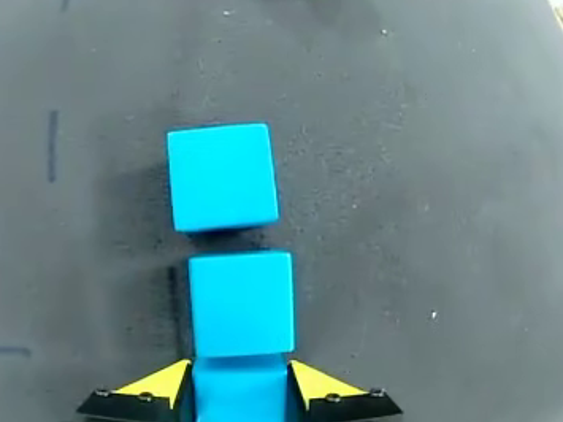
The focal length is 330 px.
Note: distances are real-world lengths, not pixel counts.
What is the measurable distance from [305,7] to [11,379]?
0.725 feet

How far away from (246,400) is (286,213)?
6.9 cm

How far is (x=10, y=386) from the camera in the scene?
0.098 meters

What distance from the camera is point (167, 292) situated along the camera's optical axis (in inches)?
4.58

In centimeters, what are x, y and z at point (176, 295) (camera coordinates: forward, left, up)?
(11.7, 3.9, -3.1)

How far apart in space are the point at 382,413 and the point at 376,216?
8.2 cm

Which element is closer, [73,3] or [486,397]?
[73,3]

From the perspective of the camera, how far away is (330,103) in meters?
0.134

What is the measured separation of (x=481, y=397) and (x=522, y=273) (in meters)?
0.071

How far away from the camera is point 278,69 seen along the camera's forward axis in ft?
0.433

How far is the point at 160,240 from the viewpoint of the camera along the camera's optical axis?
118 mm

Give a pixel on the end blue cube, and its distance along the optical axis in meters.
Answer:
(240,410), 0.091 meters

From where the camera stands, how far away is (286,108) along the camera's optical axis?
0.131m

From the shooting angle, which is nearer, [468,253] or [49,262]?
[49,262]

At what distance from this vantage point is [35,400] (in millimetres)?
100

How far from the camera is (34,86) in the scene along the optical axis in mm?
112

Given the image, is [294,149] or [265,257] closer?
[265,257]

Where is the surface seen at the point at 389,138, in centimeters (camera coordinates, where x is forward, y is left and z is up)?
(13.8, -4.7, 3.2)
